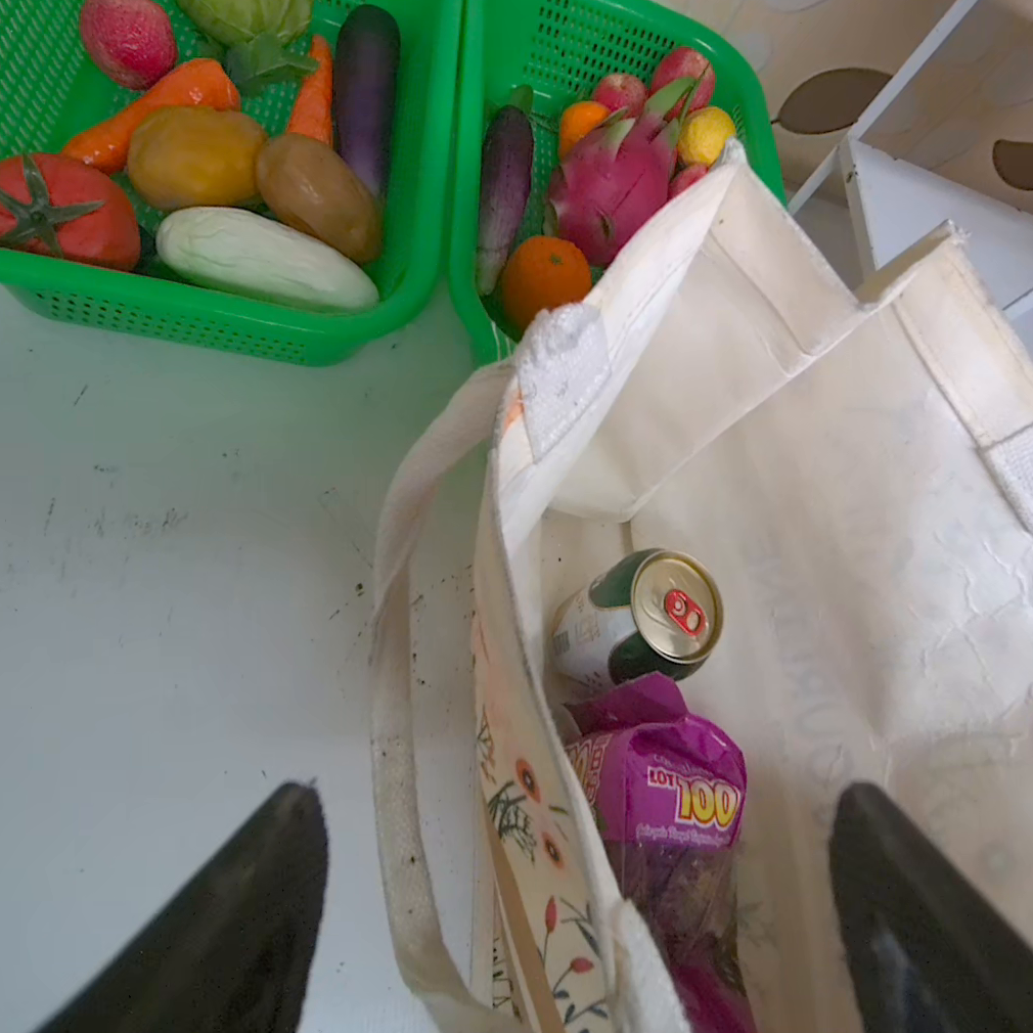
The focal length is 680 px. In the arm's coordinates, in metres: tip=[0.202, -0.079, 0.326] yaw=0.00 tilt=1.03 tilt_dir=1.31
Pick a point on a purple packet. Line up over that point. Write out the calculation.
Purple packet: at (662, 773)
Where the gripper would land: (331, 842)
Offset right in the picture ~ 0.121 m
Offset up in the picture ~ 0.023 m
Picture right, in the arm's axes = (cos(yaw), sin(yaw)) = (cos(0.00), sin(0.00)) = (1.000, 0.000)
Picture up, in the arm's axes = (-sin(yaw), cos(yaw)) = (0.000, 1.000)
Move = offset right * picture right + offset up * picture up = 0.121 * (1.000, 0.000) + 0.023 * (0.000, 1.000) = (0.121, 0.023) m
New position = tip + move = (0.202, -0.079) + (0.121, 0.023) = (0.323, -0.056) m
Distance to move = sqrt(0.121**2 + 0.023**2) = 0.123 m
Lined up already (within 0.02 m)? 0.123 >= 0.02, so no
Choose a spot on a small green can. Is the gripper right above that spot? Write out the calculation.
Small green can: at (641, 624)
Where the gripper would land: (331, 842)
Offset right in the picture ~ 0.122 m
Offset up in the picture ~ 0.087 m
Picture right, in the arm's axes = (cos(yaw), sin(yaw)) = (cos(0.00), sin(0.00)) = (1.000, 0.000)
Picture up, in the arm's axes = (-sin(yaw), cos(yaw)) = (0.000, 1.000)
Move = offset right * picture right + offset up * picture up = 0.122 * (1.000, 0.000) + 0.087 * (0.000, 1.000) = (0.122, 0.087) m
New position = tip + move = (0.202, -0.079) + (0.122, 0.087) = (0.324, 0.008) m
Distance to move = sqrt(0.122**2 + 0.087**2) = 0.150 m
Lined up (within 0.02 m)? 0.150 >= 0.02, so no
